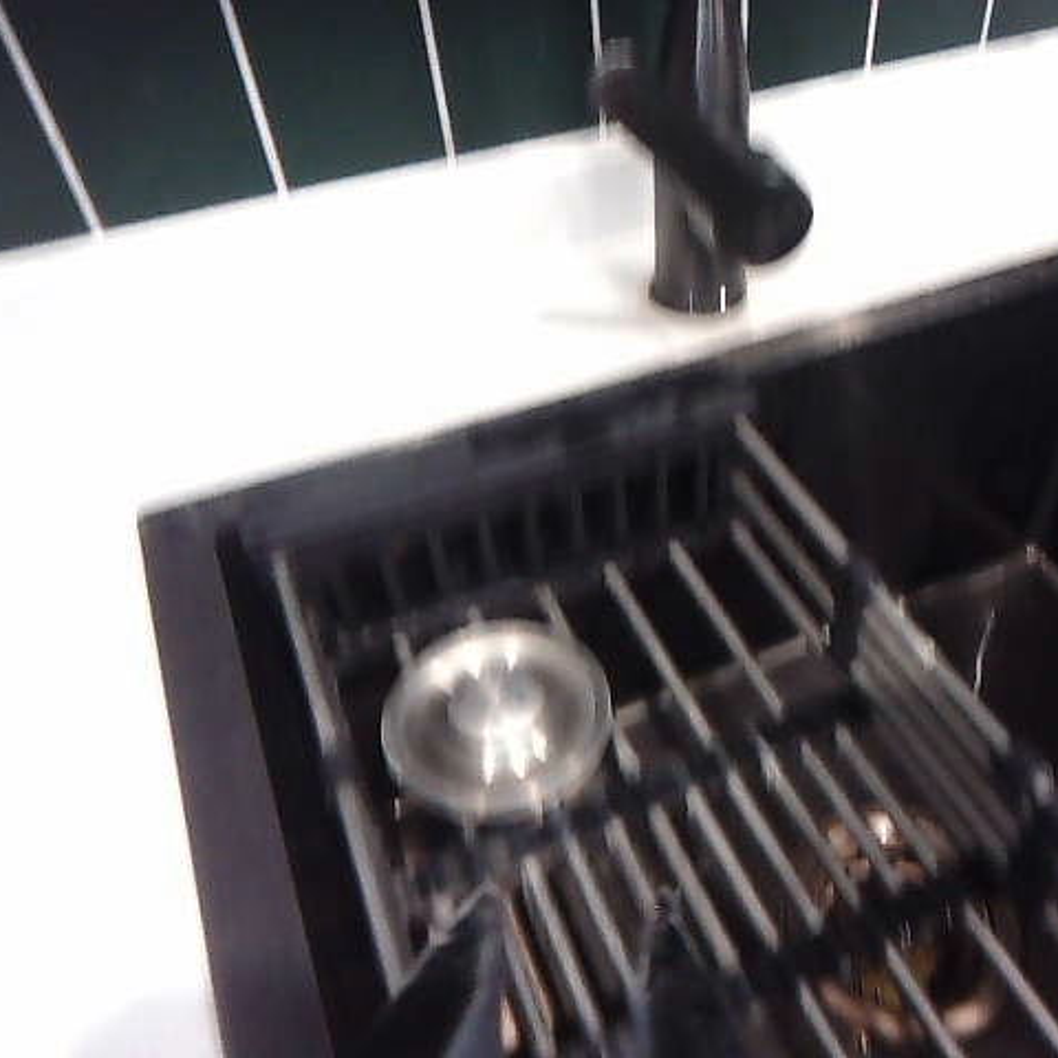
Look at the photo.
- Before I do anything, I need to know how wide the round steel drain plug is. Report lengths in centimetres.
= 8.7
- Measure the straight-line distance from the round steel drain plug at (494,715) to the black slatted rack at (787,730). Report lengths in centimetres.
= 11.3
